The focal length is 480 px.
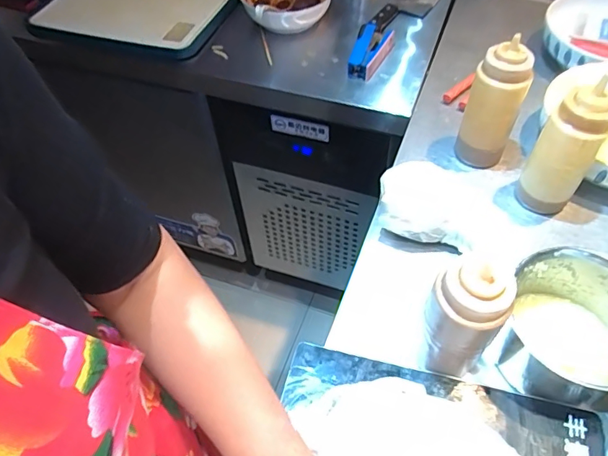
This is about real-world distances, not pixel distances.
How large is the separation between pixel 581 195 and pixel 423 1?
0.517 meters

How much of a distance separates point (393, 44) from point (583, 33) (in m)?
0.324

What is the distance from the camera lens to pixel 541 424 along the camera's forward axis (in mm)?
452

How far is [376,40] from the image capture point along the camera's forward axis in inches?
32.41

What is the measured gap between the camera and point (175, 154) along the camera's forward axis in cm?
106.9

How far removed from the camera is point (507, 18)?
0.968 m

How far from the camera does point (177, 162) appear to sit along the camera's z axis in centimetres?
109.3

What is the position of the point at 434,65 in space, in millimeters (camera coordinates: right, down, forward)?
(227, -283, 831)

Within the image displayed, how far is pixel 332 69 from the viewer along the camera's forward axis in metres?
0.818

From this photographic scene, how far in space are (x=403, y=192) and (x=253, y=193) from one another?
0.543 metres

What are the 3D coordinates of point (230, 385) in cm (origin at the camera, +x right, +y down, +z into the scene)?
(-5.5, 11.8, 35.7)

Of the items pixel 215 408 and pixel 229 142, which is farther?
pixel 229 142

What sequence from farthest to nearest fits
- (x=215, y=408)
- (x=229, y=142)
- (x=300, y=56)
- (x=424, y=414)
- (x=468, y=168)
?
1. (x=229, y=142)
2. (x=300, y=56)
3. (x=468, y=168)
4. (x=424, y=414)
5. (x=215, y=408)

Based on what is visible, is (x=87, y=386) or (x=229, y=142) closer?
(x=87, y=386)

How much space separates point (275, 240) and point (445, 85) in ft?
1.888

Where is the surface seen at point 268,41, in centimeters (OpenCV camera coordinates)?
(-6.3, -33.1, 84.8)

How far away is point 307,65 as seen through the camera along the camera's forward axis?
2.699 ft

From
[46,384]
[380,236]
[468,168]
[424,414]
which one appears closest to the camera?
[46,384]

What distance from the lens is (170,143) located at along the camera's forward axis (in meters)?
1.043

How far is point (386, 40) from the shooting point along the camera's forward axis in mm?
827

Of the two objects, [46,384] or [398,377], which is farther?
[398,377]

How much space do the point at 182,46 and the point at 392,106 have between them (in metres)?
0.394

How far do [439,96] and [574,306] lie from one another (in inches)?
15.53
